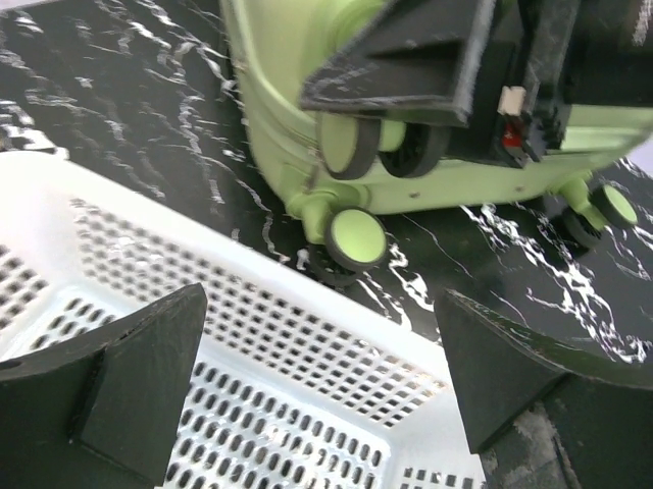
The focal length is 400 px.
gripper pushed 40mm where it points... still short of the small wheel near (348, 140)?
yes
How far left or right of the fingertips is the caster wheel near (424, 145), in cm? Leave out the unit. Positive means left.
-4.9
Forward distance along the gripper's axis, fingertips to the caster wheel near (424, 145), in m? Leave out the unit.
0.085
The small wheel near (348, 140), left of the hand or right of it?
right
